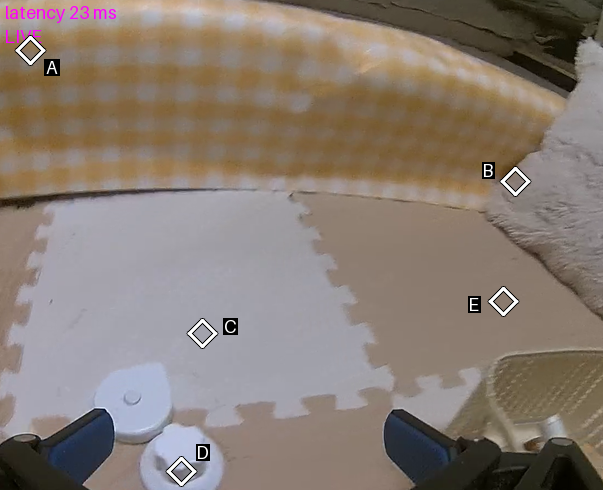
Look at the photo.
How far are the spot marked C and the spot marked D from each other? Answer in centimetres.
13.0 cm

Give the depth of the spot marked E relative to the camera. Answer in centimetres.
43.2 cm

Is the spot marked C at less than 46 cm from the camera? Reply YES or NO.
YES

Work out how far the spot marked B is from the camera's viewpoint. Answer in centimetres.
56.0 cm

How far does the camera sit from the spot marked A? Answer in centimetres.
29.4 cm

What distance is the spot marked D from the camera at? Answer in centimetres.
18.2 cm

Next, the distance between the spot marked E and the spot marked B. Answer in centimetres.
22.6 cm

